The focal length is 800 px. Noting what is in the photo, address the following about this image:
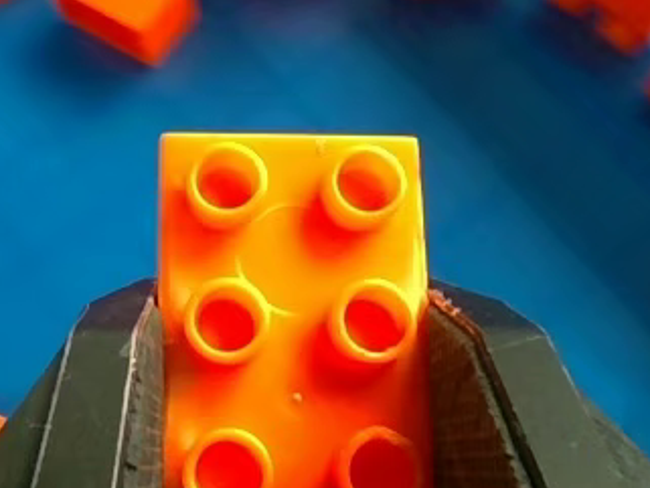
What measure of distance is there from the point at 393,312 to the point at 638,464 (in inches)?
1.28

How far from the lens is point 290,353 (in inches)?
3.55

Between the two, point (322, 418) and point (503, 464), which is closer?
point (503, 464)

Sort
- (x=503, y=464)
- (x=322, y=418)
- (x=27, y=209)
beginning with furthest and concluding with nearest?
(x=27, y=209) > (x=322, y=418) > (x=503, y=464)

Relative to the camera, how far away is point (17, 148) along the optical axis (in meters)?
0.18

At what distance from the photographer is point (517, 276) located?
169 mm

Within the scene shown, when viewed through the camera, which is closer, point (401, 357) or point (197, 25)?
point (401, 357)

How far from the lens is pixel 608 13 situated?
0.19 metres

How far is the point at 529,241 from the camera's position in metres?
0.17

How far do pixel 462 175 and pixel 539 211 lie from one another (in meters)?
0.02

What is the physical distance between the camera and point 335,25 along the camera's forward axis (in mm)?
193

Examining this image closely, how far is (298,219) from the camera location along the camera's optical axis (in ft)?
0.31

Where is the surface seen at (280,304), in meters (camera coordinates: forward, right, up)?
(0.092, -0.005, -0.007)

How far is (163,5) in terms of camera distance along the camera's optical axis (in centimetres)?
18.2

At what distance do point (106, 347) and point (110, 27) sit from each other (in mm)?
129

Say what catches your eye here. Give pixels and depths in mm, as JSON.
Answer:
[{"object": "orange eight-stud brick", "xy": [286, 440], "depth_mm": 87}]

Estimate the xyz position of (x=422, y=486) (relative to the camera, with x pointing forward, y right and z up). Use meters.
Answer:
(0.087, 0.010, -0.026)

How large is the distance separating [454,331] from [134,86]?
0.425ft
